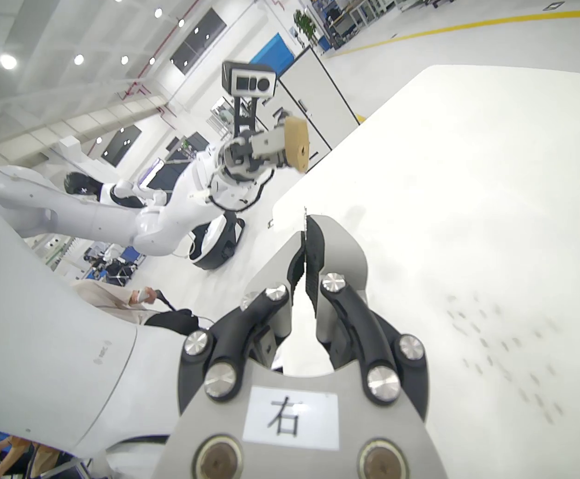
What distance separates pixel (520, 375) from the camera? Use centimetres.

roughly 15.8 centimetres

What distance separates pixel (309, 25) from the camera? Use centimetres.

roughly 450.6 centimetres

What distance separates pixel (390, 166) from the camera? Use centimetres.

roughly 41.6 centimetres

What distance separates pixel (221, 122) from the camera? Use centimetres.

roughly 544.9 centimetres

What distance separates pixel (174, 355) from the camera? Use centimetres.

roughly 42.5 centimetres

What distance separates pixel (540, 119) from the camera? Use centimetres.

roughly 24.7 centimetres

